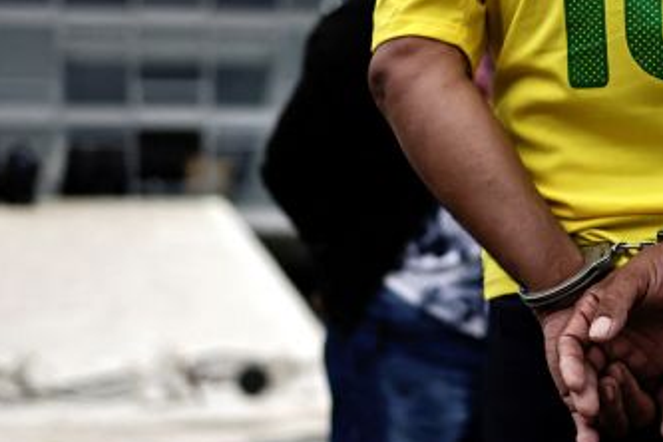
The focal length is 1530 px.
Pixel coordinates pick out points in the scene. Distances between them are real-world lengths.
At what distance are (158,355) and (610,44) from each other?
44.6ft

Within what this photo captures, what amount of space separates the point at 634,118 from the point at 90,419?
11.7 metres

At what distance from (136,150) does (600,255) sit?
32414 millimetres

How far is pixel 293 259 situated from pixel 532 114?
1330 inches

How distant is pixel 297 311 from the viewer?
19274 mm

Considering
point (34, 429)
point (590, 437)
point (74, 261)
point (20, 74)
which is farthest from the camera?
point (20, 74)

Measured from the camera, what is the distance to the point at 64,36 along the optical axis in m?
33.5

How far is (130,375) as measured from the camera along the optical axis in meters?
15.0

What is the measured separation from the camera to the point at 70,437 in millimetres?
11449

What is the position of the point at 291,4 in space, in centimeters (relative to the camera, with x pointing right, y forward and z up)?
(-88, 3418, 481)

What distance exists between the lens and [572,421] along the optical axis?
5.08 feet

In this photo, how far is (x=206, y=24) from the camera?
33.9 m

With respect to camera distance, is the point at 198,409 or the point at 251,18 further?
the point at 251,18

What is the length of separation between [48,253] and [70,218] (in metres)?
4.34

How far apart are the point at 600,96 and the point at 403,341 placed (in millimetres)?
1454

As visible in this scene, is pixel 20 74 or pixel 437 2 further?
pixel 20 74

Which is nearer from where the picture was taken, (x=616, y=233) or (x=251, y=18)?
(x=616, y=233)

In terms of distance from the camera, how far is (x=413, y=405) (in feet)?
9.72

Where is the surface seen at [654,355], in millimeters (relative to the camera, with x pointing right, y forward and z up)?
(314, 1476, -131)

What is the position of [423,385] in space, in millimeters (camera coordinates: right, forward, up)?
(178, 2969, -318)

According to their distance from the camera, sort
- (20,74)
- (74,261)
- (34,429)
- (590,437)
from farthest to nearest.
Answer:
(20,74) → (74,261) → (34,429) → (590,437)

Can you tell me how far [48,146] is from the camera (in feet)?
109

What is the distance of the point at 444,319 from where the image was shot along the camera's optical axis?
2.97 meters
